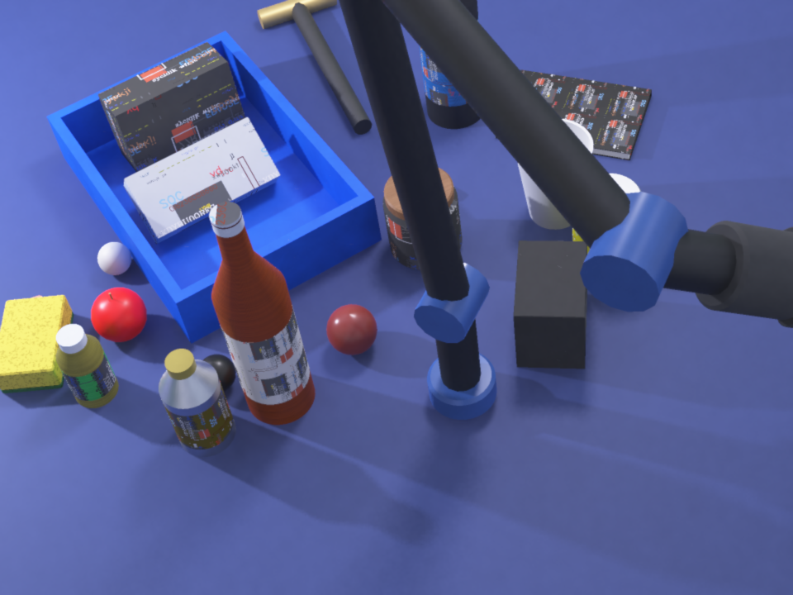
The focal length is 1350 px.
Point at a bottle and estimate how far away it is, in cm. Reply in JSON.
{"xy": [85, 367], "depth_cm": 145.4}
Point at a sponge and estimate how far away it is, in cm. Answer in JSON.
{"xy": [32, 343], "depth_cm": 153.0}
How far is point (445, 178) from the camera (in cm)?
153.5
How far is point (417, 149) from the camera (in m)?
1.167
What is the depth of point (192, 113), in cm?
170.8
